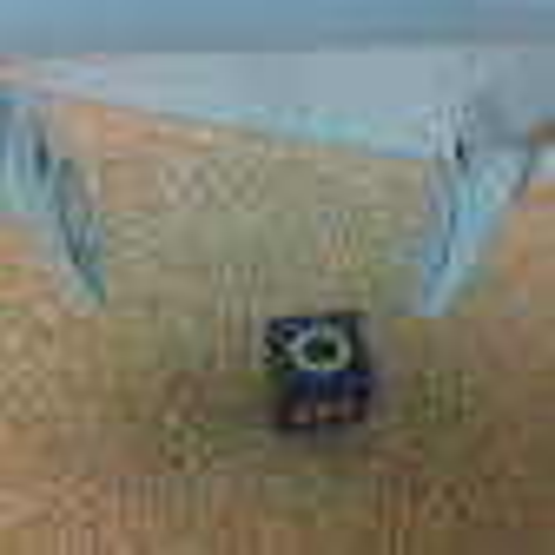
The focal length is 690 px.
Which of point (406, 287) and point (360, 419) is at the greater distance from the camera? Point (406, 287).
Which of point (241, 313) and point (161, 128) is at the greater distance from the camera? Point (161, 128).
Say the depth of point (168, 201). No need to be exact. 34 cm.
From the camera, how far is point (531, 366)? No need to be exact. 30 cm.
